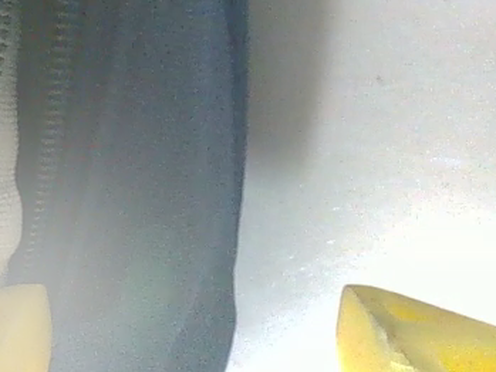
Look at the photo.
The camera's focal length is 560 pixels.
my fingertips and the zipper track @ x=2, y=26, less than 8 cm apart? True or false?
true

